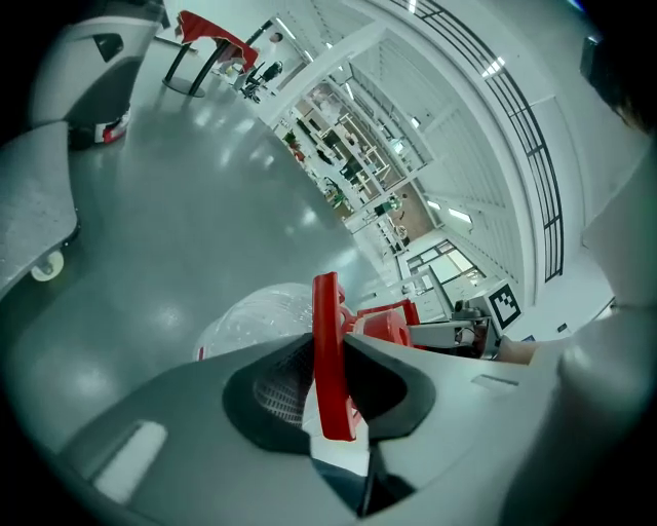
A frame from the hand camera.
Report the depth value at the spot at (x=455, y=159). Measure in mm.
2518
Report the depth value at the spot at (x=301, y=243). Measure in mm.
1226
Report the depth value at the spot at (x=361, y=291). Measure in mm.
1714
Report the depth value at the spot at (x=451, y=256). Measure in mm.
5103
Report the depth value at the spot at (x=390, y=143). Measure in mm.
1815
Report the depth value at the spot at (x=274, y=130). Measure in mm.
2132
